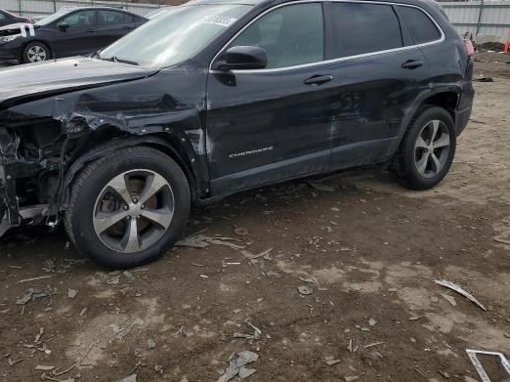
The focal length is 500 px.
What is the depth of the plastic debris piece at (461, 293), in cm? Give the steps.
Endpoints: (434, 279), (486, 309)
True span: about 38.2 cm
Span in pixels = sqrt((486 - 434)^2 + (309 - 279)^2) = 60 px
Distance from the camera = focal length * true span / span in pixels = 500 * 38.2 / 60 = 318.3 cm
